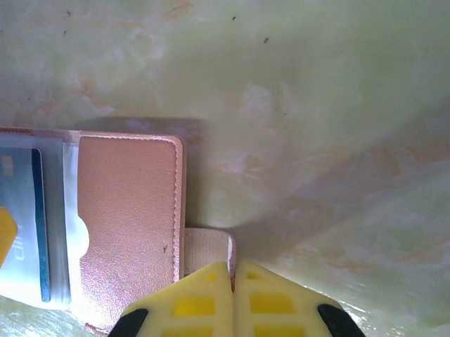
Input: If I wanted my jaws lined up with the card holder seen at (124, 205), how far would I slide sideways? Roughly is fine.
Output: left 48 mm
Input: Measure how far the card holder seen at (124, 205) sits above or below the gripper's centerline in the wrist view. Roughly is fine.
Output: up 6 mm
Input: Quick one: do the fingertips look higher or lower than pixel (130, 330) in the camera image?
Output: higher
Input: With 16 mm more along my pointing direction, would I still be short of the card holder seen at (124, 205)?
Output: yes
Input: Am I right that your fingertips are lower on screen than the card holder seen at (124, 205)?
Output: yes
